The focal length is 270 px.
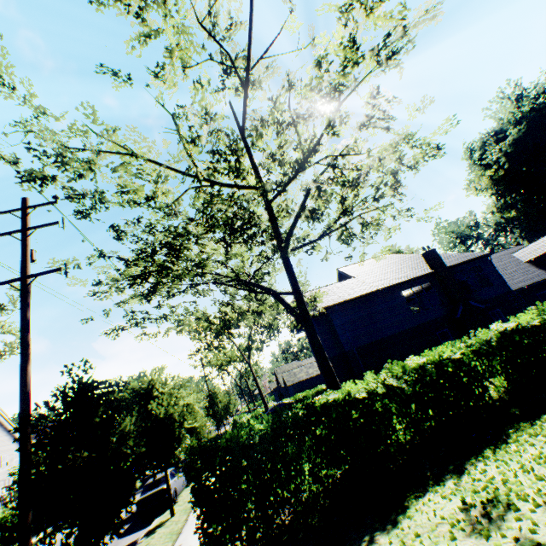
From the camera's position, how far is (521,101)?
38875 mm

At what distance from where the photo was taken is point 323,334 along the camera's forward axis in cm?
2023

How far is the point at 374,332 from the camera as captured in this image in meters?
20.0

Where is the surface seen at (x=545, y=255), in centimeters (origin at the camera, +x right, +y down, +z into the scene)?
(2490, -160, 2494)

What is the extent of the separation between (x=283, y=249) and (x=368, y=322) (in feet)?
42.1

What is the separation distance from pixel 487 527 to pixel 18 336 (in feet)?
90.0

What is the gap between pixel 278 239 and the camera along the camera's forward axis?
10648 mm

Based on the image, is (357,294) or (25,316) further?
(357,294)

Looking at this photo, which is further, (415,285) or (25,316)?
(415,285)

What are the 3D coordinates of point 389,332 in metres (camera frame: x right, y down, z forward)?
(8.58, 4.37, 20.12)

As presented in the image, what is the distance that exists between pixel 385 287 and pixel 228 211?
15.2 metres

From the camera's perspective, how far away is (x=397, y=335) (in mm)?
20062

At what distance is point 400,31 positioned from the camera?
7.93 meters

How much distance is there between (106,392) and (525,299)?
29.2 meters

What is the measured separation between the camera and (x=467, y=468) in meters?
6.65

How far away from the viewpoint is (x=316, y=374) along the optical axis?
1921 inches

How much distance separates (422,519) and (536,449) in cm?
317

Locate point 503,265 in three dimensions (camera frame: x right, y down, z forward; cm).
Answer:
(2245, -71, 2656)

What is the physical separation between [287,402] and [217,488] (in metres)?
27.3

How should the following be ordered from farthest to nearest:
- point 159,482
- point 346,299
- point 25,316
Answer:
point 346,299, point 159,482, point 25,316

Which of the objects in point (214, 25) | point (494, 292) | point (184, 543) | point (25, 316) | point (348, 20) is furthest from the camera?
point (494, 292)

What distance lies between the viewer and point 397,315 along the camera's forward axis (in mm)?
20719

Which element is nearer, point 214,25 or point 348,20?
point 214,25
